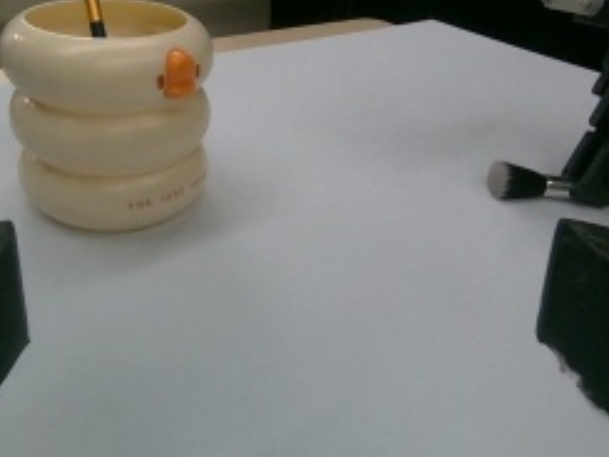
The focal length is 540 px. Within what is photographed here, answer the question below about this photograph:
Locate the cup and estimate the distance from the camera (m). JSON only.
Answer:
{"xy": [108, 113], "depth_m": 0.228}

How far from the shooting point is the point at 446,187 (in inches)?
13.99

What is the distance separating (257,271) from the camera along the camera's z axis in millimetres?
262

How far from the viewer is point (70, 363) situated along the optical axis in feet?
0.659

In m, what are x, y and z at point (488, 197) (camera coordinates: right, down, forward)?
(0.112, -0.020, 0.353)

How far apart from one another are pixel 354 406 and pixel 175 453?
0.223ft

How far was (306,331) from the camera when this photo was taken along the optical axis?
0.770 feet

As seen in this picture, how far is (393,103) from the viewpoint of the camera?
0.466m

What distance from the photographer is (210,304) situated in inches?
9.38

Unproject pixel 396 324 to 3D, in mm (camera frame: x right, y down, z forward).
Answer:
(39, 42, 247)

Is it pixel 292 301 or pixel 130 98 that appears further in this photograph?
pixel 292 301

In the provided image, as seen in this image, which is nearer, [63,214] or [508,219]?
[63,214]

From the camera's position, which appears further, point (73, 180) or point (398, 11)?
point (398, 11)

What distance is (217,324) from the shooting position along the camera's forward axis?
9.05 inches

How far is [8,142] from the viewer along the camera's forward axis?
12.94 inches

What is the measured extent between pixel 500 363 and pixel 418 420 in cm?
5.1

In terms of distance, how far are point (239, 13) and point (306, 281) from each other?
5.938ft

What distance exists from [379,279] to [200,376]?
104 mm
